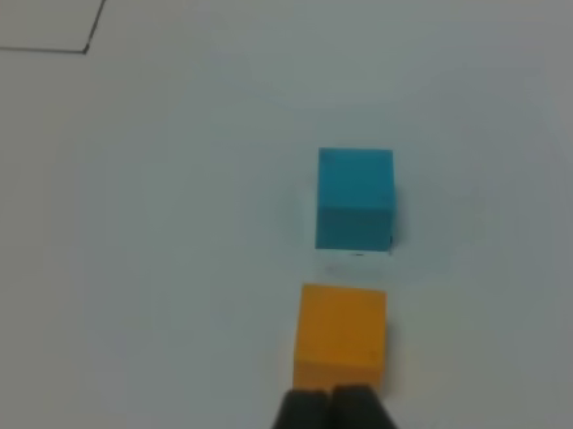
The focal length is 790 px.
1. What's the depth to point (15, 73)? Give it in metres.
Around 0.510 metres
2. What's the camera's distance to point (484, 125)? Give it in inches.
Around 19.4 inches
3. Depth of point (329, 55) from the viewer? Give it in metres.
Around 0.530 metres
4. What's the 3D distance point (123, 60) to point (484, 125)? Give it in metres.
Around 0.235 metres
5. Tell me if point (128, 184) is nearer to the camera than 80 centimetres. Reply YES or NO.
YES
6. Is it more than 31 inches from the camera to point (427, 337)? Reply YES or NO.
NO
